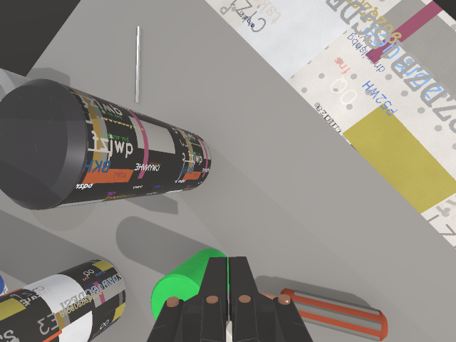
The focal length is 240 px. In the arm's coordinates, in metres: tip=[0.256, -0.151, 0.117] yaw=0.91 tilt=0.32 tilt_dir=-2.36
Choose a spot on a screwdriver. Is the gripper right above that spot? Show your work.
Screwdriver: pixel (338, 315)
Going straight down, the gripper lands at: (250, 240)
Gap right in the image ~ 0.065 m
Gap up in the image ~ -0.041 m
Image right, in the arm's axes = (cos(yaw), sin(yaw)) = (cos(0.91), sin(0.91)) = (0.614, 0.790)
Image up, in the arm's axes = (-sin(yaw), cos(yaw)) = (-0.790, 0.614)
Move = gap right * image right + gap up * image up = 0.065 * (0.614, 0.790) + (-0.041) * (-0.790, 0.614) = (0.072, 0.026) m
Goal = tip + move = (0.256, -0.151) + (0.072, 0.026) = (0.328, -0.125) m
Distance to move = sqrt(0.072**2 + 0.026**2) = 0.077 m
Lined up (within 0.02 m)? 0.077 >= 0.02, so no
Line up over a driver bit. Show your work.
Driver bit: pixel (137, 64)
Going straight down, the gripper lands at: (250, 240)
Gap right in the image ~ -0.108 m
Gap up in the image ~ 0.164 m
Image right, in the arm's axes = (cos(yaw), sin(yaw)) = (cos(0.91), sin(0.91)) = (0.614, 0.790)
Image up, in the arm's axes = (-sin(yaw), cos(yaw)) = (-0.790, 0.614)
Move = gap right * image right + gap up * image up = -0.108 * (0.614, 0.790) + 0.164 * (-0.790, 0.614) = (-0.196, 0.015) m
Goal = tip + move = (0.256, -0.151) + (-0.196, 0.015) = (0.060, -0.136) m
Distance to move = sqrt((-0.196)**2 + 0.015**2) = 0.197 m
Already lined up (within 0.02 m)? 0.197 >= 0.02, so no
